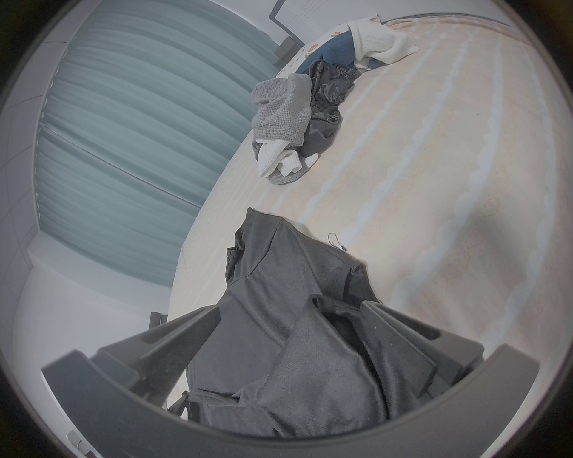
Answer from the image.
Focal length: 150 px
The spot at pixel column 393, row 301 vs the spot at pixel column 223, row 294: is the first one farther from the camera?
No.
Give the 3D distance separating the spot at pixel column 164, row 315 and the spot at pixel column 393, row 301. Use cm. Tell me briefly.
roughly 269.4 centimetres
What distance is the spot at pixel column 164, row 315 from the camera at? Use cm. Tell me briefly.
Approximately 168.6 centimetres.
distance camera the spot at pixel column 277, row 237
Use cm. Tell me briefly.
Looks like 22.6 centimetres.
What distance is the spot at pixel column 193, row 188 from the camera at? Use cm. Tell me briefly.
Roughly 136.5 centimetres from the viewpoint.
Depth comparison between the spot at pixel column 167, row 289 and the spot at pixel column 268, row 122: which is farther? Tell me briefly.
The spot at pixel column 167, row 289.
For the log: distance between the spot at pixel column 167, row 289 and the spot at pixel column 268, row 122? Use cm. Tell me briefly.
It's about 291.5 centimetres.
